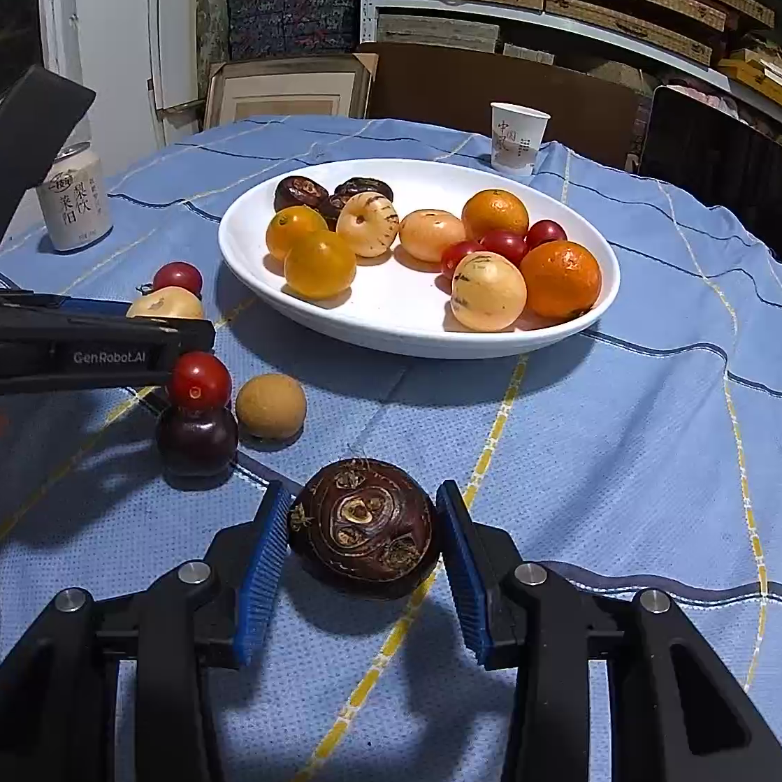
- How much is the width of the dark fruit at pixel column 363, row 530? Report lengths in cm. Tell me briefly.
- Something like 4.0 centimetres.
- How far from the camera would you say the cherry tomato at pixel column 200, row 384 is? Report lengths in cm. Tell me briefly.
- It's 14.9 centimetres away.
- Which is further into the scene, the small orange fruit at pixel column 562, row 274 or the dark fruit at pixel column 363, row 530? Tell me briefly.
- The small orange fruit is further away.
